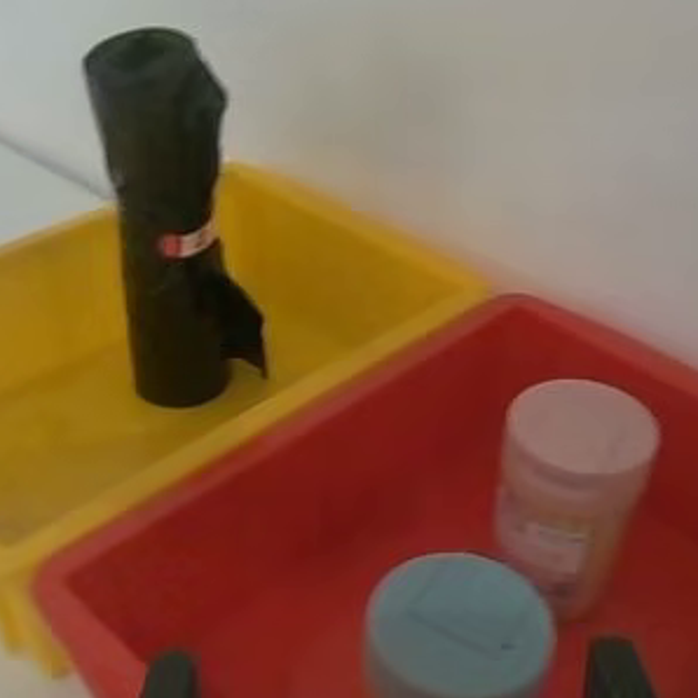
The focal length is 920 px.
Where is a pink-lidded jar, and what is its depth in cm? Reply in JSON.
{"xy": [582, 439], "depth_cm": 30.1}
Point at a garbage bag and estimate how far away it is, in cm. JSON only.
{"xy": [155, 97], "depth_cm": 32.8}
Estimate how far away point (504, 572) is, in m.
0.254
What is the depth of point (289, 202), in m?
0.447
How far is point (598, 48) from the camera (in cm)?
33.8
